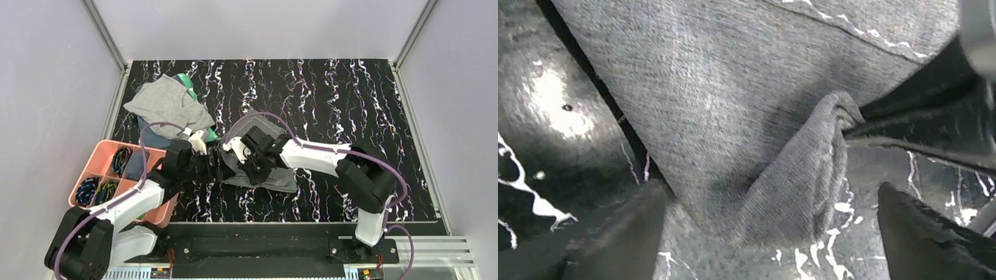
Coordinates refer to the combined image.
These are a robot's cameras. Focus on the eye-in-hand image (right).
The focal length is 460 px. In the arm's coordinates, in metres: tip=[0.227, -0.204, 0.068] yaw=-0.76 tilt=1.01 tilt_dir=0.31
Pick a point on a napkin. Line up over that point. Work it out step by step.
Napkin: at (796, 182)
Going straight down, the gripper lands at: (711, 178)
Error right in the picture ≈ 0.021 m
Error up in the picture ≈ 0.001 m
Picture right, in the arm's axes = (cos(yaw), sin(yaw)) = (cos(-0.76), sin(-0.76)) = (0.725, -0.689)
Picture up, in the arm's axes = (-sin(yaw), cos(yaw)) = (0.689, 0.725)
Move = error right × picture right + error up × picture up = 0.021 × (0.725, -0.689) + 0.001 × (0.689, 0.725) = (0.016, -0.014) m
Goal = tip + move = (0.227, -0.204) + (0.016, -0.014) = (0.243, -0.218) m
Distance to move = √(0.016² + (-0.014)²) = 0.021 m
Lined up already (within 0.02 m)? 0.021 ≥ 0.02, so no
